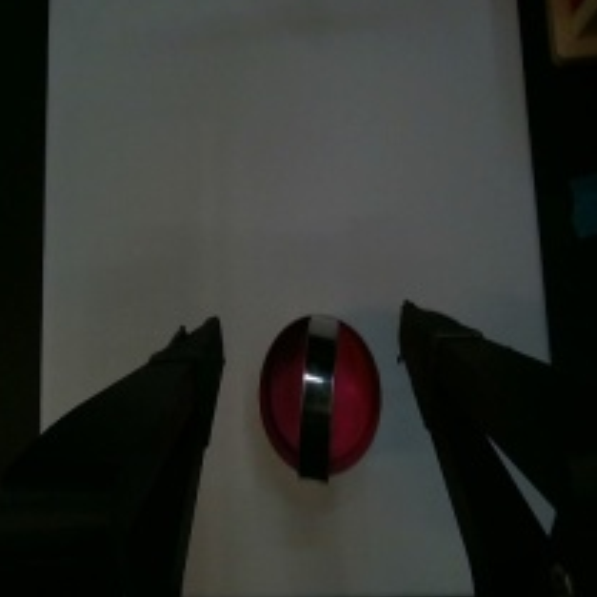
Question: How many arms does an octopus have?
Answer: An octopus has eight arms.

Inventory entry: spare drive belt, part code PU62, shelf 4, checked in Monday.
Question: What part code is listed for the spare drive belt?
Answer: PU62

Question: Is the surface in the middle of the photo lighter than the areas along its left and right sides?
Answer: Yes, the middle surface is lighter than the sides.

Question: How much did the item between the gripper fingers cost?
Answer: The photo can't tell me that.

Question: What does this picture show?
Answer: A dim view of a shiny oval red object with a silvery-black band across it, lying on a pale surface between two dark gripper fingers.

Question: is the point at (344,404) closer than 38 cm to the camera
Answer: Yes.

